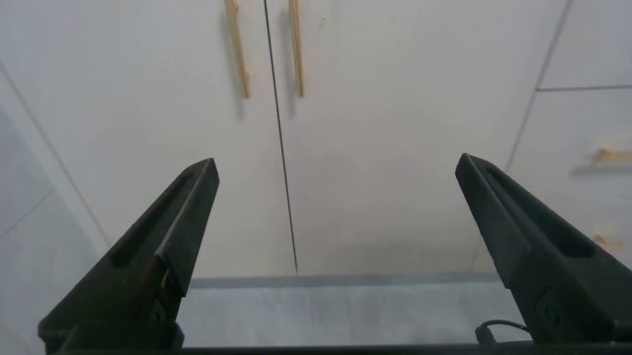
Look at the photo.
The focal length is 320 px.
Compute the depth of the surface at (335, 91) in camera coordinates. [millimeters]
About 486 mm.
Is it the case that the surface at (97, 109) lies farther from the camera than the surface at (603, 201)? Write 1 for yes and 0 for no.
0
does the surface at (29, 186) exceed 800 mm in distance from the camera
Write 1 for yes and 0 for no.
0
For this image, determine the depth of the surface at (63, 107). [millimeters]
About 488 mm.
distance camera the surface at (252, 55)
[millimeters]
About 450 mm.
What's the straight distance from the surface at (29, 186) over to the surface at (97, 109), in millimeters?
About 193 mm.
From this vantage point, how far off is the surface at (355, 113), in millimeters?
About 510 mm.
